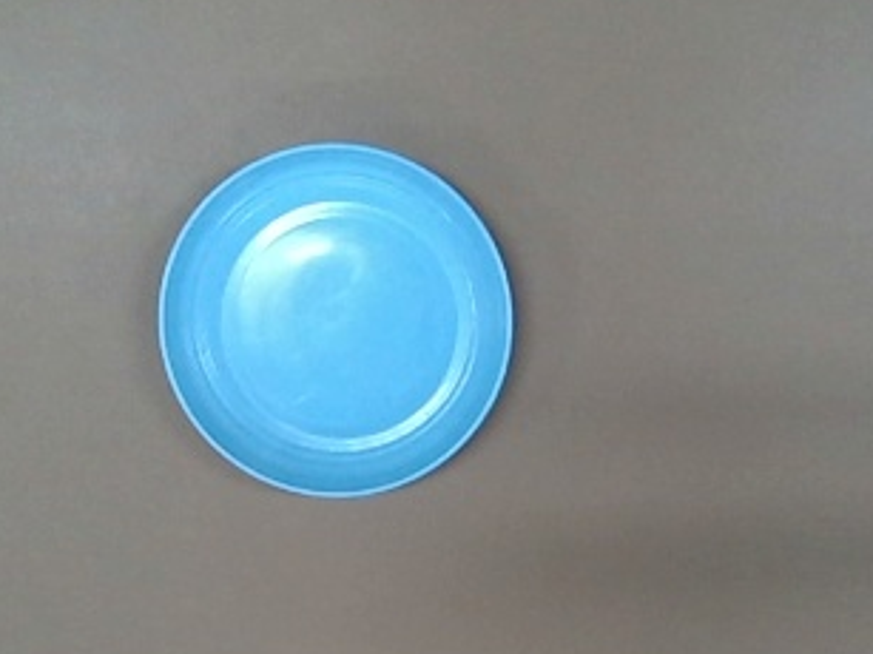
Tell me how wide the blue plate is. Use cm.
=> Something like 19.8 cm.
